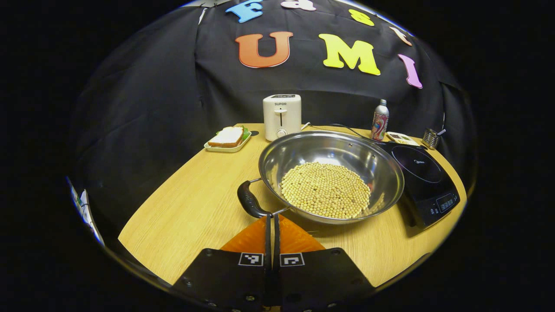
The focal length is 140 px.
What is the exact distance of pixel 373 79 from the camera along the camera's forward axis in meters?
0.492

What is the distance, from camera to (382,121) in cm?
39.1

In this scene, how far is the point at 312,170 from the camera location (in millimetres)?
296

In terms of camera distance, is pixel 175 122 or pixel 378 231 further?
pixel 175 122

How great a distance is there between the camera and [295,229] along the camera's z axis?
4.46 inches

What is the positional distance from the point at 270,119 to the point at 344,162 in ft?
0.812

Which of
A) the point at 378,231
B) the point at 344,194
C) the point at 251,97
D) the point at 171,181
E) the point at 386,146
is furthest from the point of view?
the point at 251,97

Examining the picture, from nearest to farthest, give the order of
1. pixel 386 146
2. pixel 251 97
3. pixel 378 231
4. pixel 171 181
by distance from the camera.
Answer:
1. pixel 378 231
2. pixel 171 181
3. pixel 386 146
4. pixel 251 97

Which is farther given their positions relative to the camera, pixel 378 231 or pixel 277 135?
pixel 277 135

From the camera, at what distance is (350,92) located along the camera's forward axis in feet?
1.848

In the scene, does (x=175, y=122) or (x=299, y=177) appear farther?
(x=175, y=122)

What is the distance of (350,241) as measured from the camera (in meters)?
0.150

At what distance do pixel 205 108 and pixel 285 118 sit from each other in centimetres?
50.8

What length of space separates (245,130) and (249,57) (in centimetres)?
47.4

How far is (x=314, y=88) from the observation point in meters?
0.586

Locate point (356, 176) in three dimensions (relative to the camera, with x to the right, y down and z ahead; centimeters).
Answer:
(17.4, 4.3, 26.5)

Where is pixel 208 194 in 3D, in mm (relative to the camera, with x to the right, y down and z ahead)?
(-140, 84, 250)

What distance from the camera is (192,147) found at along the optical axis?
63.9cm

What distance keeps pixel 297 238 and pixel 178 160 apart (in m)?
0.725

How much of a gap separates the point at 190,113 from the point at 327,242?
772mm

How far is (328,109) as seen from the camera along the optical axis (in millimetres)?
633

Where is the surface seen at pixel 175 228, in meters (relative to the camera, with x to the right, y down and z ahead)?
(-0.181, 0.141, 0.168)

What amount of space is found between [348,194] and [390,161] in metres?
0.117
